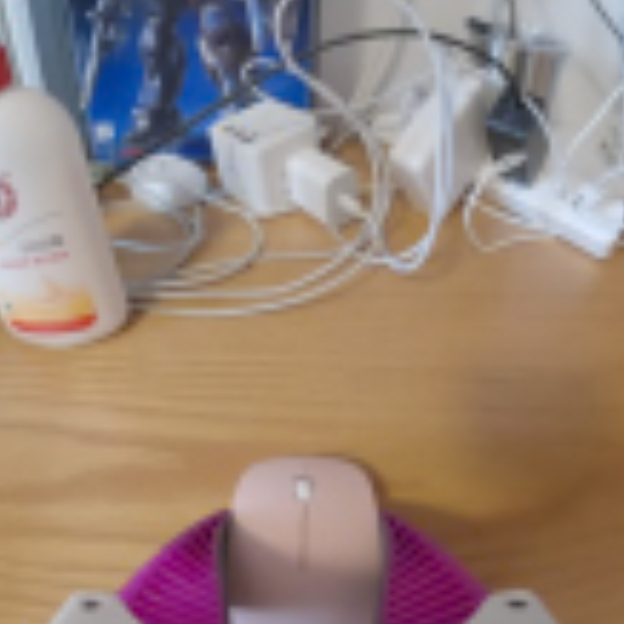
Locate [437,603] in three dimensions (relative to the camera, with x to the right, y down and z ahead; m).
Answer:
(0.029, 0.066, 0.098)

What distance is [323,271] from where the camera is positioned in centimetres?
33.4

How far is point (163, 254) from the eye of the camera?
0.353 m

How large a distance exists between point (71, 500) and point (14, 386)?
3.75 inches

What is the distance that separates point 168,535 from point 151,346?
4.75 inches

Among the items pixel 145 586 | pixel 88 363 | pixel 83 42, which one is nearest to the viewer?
pixel 145 586

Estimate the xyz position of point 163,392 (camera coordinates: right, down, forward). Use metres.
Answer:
(-0.083, 0.045, 0.270)

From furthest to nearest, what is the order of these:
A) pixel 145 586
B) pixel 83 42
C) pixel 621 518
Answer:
pixel 83 42 > pixel 621 518 > pixel 145 586

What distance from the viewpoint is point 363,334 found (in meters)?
0.299

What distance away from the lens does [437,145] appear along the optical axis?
316mm

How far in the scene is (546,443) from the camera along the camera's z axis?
24.6 cm

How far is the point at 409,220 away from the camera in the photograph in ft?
1.245

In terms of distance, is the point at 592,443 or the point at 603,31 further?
the point at 603,31

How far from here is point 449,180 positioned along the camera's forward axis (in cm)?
33.9

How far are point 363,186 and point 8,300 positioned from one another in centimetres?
28.3

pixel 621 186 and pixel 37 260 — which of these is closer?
pixel 37 260

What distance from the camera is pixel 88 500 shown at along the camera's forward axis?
22.2cm

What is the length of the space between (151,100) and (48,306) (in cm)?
22.3

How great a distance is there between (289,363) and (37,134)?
0.605ft

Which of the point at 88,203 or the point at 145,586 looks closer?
the point at 145,586

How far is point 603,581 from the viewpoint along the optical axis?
7.42 inches

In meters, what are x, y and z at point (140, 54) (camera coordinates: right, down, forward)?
(-0.144, -0.220, 0.367)

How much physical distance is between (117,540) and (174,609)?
13.9 cm
